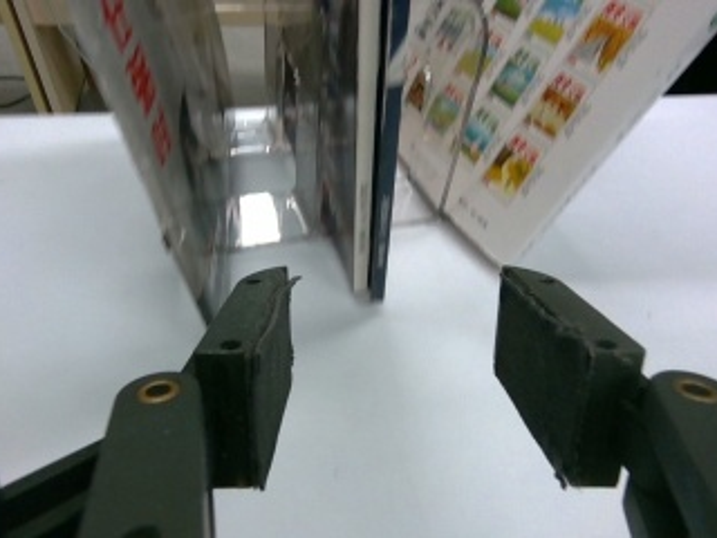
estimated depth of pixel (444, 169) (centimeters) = 30.6
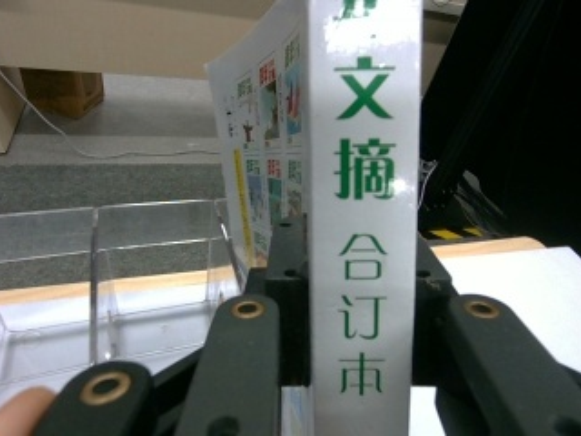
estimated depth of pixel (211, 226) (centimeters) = 29.9
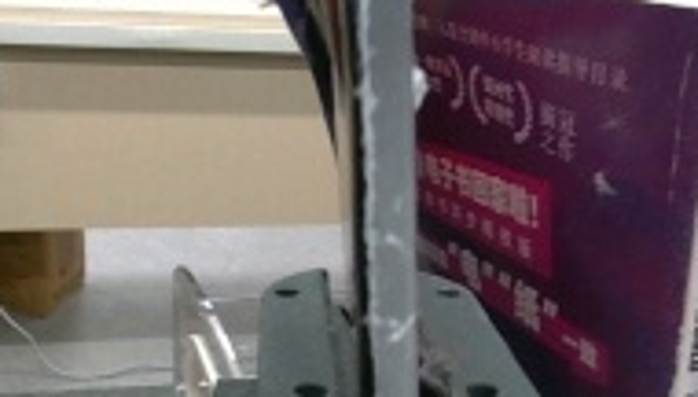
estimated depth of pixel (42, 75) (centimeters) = 137.4
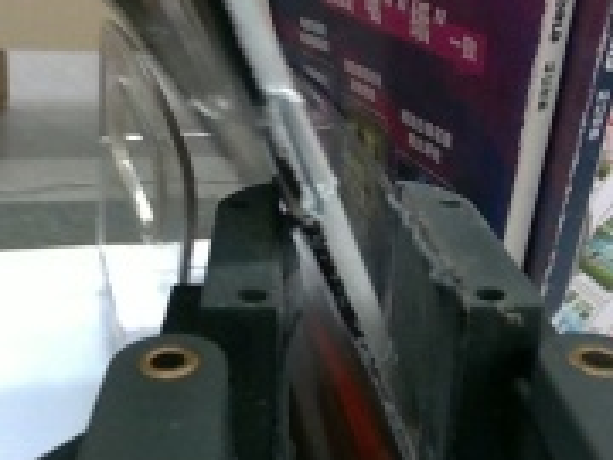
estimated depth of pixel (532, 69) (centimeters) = 16.2
